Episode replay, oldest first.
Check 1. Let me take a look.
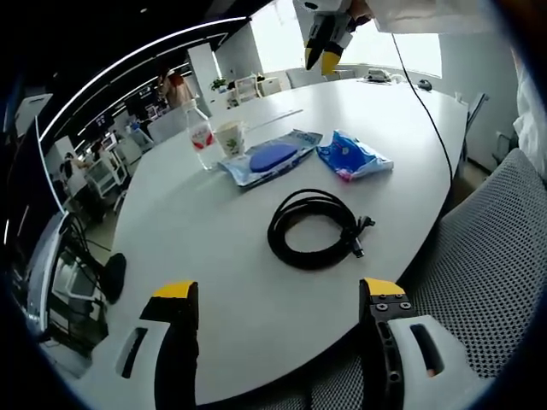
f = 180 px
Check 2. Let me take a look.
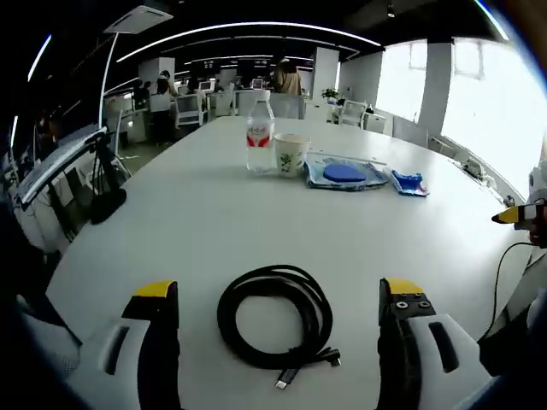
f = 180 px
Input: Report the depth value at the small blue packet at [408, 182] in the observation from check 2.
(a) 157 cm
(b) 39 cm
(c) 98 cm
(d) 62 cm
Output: b
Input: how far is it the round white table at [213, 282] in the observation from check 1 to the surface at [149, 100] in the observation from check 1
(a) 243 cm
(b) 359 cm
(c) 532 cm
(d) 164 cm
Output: b
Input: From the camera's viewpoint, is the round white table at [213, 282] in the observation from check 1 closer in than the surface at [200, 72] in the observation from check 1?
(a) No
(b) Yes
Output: b
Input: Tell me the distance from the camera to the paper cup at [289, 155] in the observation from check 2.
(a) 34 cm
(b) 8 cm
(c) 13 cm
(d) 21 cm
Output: a
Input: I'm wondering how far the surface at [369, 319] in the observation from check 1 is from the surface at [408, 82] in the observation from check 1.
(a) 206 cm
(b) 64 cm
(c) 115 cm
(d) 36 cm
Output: a
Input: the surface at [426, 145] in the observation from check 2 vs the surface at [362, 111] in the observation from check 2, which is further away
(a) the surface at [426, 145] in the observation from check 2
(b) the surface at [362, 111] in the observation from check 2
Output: b
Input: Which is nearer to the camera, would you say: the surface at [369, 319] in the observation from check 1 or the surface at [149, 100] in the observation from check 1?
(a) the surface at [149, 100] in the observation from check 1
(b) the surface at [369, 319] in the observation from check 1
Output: b
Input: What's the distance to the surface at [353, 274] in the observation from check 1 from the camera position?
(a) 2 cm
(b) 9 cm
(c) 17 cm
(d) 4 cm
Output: c
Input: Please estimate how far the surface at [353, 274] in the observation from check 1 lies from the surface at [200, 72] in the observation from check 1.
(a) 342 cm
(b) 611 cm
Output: b
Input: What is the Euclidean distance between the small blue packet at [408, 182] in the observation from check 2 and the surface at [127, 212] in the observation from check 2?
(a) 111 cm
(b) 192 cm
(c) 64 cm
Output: c
